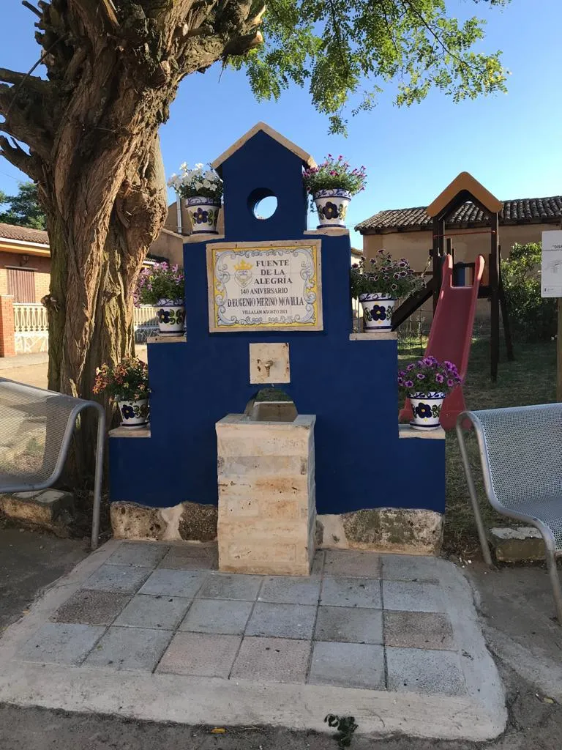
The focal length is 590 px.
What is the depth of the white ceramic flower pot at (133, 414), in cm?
421.1
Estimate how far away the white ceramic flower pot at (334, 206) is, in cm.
378.9
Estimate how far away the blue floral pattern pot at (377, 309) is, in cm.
387.7
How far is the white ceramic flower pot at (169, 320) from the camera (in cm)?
408.6
